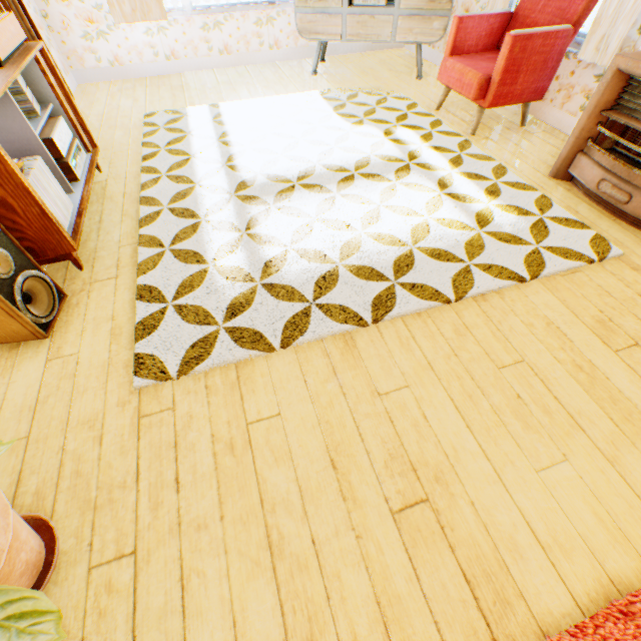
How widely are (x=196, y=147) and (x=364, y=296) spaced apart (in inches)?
106

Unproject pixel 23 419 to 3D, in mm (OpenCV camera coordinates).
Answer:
(-1507, 501, 1627)

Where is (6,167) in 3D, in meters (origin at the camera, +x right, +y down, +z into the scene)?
(-1.65, -0.80, 1.68)

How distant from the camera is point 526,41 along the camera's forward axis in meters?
2.90

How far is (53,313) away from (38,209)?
2.03 ft

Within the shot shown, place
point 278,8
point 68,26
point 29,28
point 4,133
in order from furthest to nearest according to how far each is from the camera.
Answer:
point 278,8 → point 68,26 → point 29,28 → point 4,133

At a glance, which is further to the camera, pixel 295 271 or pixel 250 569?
pixel 295 271

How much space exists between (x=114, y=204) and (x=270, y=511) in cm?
283

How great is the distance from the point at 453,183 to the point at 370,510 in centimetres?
273

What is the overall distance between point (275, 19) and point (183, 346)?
5.76 meters

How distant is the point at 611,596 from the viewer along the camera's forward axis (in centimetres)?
118

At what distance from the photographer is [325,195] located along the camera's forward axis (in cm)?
280

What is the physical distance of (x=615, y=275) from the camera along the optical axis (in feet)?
7.19

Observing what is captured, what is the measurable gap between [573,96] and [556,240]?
2.24 metres

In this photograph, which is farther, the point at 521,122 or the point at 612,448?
the point at 521,122

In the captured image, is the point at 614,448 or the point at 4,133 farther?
the point at 4,133

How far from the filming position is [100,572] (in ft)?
4.08

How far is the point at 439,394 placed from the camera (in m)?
1.68

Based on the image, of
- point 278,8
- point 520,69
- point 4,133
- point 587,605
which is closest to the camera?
point 587,605

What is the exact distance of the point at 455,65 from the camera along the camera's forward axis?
3420 mm

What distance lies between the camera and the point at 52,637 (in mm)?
923

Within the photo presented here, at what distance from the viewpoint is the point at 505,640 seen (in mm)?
1112

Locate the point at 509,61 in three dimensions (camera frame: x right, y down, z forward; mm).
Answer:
(1755, -2406, 2979)
